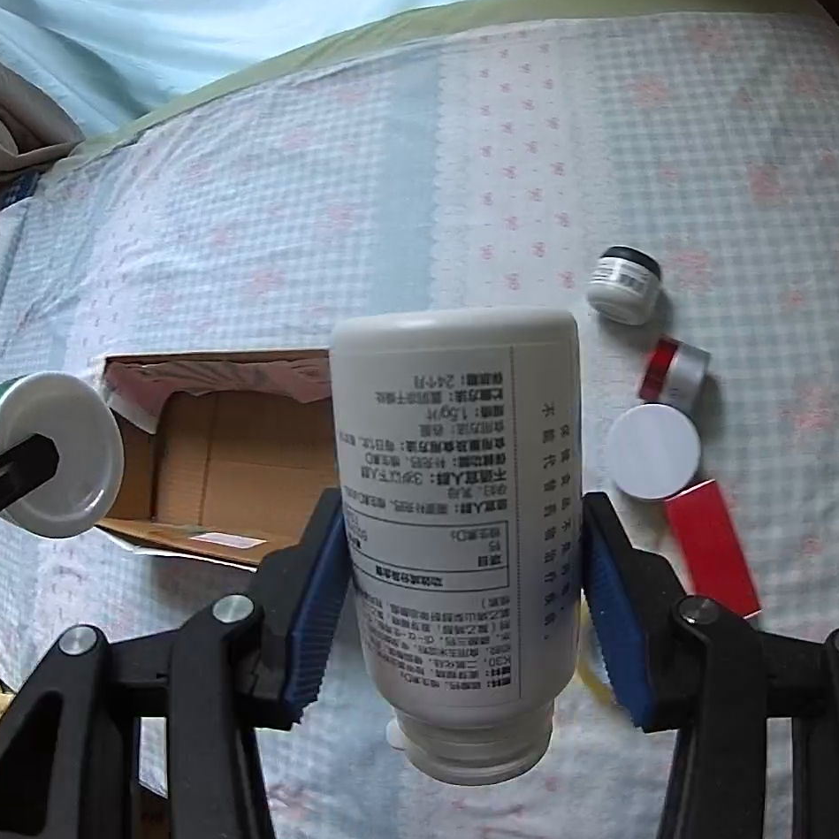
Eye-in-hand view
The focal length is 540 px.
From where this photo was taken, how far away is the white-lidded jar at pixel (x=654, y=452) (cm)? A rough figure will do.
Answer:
It's 37 centimetres away.
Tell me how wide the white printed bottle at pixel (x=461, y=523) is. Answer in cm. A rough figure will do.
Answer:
It measures about 4 centimetres.
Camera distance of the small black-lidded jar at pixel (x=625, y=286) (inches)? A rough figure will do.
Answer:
About 16 inches from the camera.
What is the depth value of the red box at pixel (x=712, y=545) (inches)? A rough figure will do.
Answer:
Maybe 13 inches.
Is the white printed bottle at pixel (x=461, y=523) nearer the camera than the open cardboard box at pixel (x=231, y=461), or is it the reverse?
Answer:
The white printed bottle is in front.
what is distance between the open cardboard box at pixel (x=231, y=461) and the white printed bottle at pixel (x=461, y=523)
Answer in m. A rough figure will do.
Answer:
The distance is about 0.50 metres.
